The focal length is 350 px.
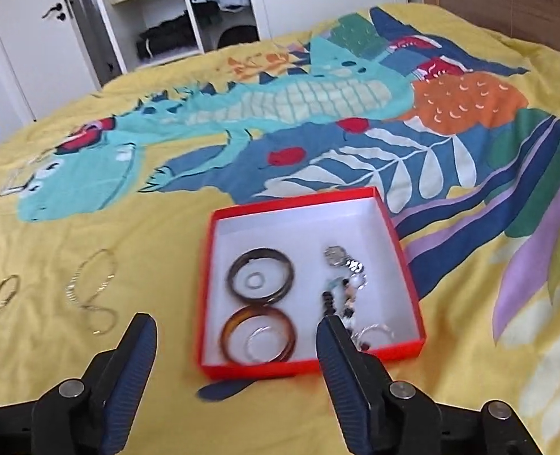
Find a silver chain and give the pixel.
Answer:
[94, 289]

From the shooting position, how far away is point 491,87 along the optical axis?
46.6 centimetres

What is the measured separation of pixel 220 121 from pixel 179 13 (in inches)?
54.57

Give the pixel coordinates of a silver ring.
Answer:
(5,290)

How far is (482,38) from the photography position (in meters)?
0.636

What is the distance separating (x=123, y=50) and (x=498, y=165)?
1585mm

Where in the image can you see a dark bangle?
[261,281]

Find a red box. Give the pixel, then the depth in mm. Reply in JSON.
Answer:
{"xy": [395, 254], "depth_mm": 351}

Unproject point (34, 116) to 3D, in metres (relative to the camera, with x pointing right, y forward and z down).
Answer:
(-1.739, 1.971, -0.827)

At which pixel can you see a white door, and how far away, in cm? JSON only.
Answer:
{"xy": [25, 16], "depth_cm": 138.0}

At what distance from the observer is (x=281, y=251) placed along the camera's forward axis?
15.83 inches

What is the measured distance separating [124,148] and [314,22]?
1.129 metres

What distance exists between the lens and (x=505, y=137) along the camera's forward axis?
16.24 inches

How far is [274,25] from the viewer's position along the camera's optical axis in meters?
1.365

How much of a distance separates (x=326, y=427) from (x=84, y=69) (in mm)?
2031

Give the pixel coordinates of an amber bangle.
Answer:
(258, 332)

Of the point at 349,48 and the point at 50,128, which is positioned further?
the point at 50,128

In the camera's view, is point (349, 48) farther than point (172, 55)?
No

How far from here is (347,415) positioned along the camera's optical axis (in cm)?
7.9

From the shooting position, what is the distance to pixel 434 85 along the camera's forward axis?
0.596 metres

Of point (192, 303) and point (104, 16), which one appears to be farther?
point (104, 16)

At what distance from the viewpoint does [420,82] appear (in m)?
0.627

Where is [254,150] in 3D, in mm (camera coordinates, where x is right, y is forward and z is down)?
(-41, 576, -130)
